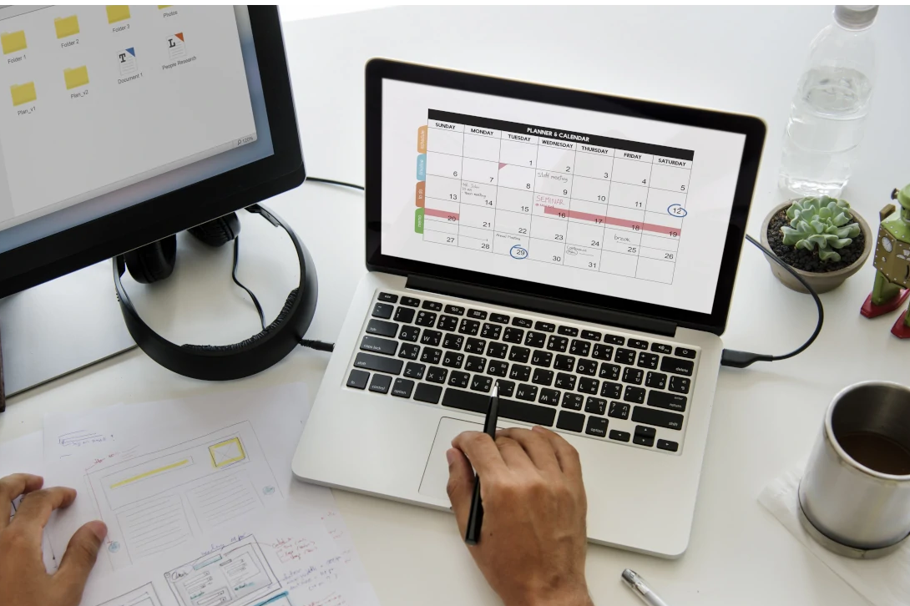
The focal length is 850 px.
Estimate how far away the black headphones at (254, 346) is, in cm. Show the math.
Endpoints: (129, 332), (314, 265)
Physical size ≈ 20.5 cm
Apparent size = √((314 - 129)² + (332 - 265)²) = 197 px
Depth = focal length × physical size / apparent size = 850 × 20.5 / 197 = 88.5 cm
